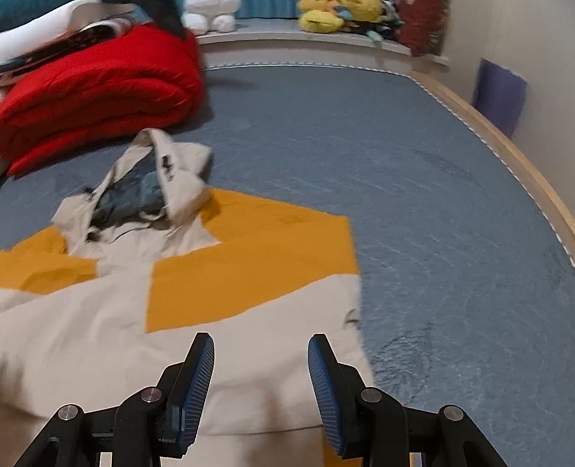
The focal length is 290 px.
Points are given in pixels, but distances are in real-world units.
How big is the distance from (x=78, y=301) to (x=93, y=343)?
67 mm

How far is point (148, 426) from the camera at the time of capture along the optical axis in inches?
2.30

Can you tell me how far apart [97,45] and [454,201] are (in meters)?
0.837

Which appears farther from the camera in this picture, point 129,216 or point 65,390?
point 129,216

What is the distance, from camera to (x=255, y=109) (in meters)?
0.685

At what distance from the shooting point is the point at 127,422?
0.057 metres

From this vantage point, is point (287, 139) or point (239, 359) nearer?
point (239, 359)

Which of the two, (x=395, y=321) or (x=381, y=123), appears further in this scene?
(x=381, y=123)

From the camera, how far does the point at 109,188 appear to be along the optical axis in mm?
418

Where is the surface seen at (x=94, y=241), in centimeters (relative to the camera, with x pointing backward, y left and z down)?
(-35.3, 27.9, 0.5)

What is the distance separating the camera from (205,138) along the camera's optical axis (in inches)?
23.06

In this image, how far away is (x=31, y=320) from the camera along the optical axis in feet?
0.842

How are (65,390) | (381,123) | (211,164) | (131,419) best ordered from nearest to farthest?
(131,419)
(65,390)
(211,164)
(381,123)

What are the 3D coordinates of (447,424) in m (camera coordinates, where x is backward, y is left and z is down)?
(-0.061, -0.049, 0.053)

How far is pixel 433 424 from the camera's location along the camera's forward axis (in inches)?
2.61

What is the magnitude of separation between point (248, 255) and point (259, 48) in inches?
36.27

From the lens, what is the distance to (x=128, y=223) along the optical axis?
38.0 centimetres

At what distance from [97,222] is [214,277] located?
0.211m

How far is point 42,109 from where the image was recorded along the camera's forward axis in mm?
425

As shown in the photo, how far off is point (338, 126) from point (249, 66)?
0.563 m

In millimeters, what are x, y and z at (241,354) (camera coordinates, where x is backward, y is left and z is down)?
(-269, 45, 120)

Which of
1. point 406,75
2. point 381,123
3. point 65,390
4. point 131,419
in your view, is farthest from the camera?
point 406,75

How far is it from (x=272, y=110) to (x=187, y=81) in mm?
227
